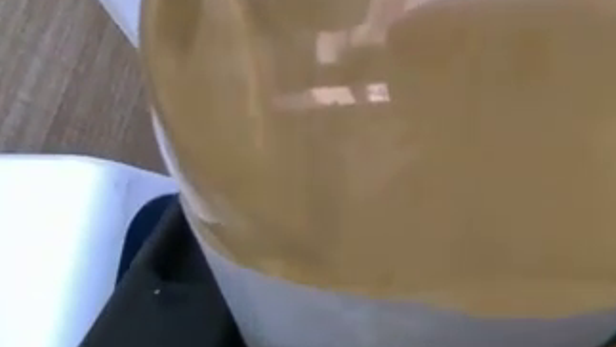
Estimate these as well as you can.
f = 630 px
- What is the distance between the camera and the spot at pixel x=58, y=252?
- In this image, the depth of the spot at pixel x=58, y=252 is roughly 13.0 centimeters.
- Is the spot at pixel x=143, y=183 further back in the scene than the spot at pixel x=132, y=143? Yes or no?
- no
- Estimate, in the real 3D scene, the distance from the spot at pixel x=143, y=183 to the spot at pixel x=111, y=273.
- In the real scene, the spot at pixel x=143, y=183 and the spot at pixel x=111, y=273 are separated by 2.1 centimeters, point to point.
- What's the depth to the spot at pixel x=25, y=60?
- The spot at pixel x=25, y=60 has a depth from the camera of 18.1 centimeters.
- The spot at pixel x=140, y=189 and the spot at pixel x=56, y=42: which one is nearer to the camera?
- Comparing the spot at pixel x=140, y=189 and the spot at pixel x=56, y=42, the smaller distance from the camera belongs to the spot at pixel x=140, y=189.
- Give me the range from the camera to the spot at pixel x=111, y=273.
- The camera sees the spot at pixel x=111, y=273 at a depth of 13.6 centimeters.
